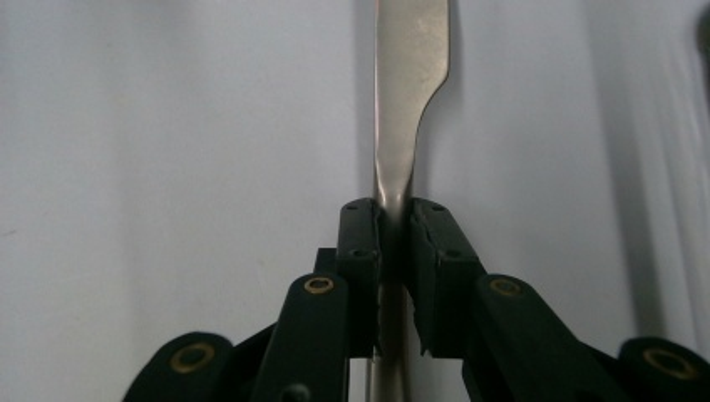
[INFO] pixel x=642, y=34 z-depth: 11.3 centimetres
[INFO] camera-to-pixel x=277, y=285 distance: 11.8 centimetres
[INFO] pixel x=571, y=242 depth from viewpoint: 11.3 centimetres
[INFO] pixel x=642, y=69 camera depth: 11.3 centimetres
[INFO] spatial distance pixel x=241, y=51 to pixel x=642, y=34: 12.7 centimetres
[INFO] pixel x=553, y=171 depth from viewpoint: 11.4 centimetres
